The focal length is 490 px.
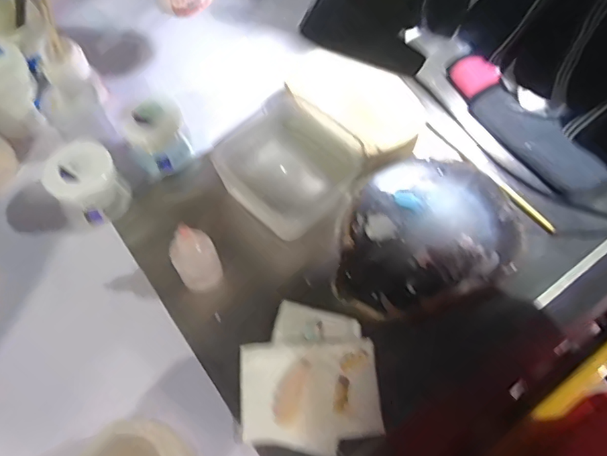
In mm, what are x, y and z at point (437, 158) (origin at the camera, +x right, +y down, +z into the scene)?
(115, -59, 422)

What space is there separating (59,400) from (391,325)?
9.21 inches

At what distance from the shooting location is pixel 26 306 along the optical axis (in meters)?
0.367

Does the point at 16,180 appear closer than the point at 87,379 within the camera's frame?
No

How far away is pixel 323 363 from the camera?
34.2cm

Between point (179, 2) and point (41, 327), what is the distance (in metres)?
0.281

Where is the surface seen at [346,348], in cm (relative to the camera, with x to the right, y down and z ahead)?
(3.0, 8.5, 34.6)

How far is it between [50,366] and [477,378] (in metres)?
0.312

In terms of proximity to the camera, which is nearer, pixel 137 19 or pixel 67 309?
pixel 67 309

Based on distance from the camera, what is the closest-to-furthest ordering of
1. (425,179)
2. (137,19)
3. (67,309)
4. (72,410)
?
(72,410) → (67,309) → (425,179) → (137,19)

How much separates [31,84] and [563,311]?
0.566 metres

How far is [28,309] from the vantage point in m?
0.366

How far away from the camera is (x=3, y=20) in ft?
1.423

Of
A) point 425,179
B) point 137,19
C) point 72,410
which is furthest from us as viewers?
point 137,19

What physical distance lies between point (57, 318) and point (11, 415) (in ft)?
0.228

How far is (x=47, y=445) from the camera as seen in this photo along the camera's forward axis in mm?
320

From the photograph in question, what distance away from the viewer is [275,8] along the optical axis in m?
0.516

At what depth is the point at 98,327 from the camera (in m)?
0.363

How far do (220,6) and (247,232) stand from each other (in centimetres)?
26.9

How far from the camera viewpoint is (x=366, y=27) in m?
0.274

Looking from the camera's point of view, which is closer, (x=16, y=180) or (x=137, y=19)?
(x=16, y=180)

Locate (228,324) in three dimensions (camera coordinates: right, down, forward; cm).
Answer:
(-5.5, 7.0, 36.0)

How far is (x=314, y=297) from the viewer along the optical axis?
0.365 meters
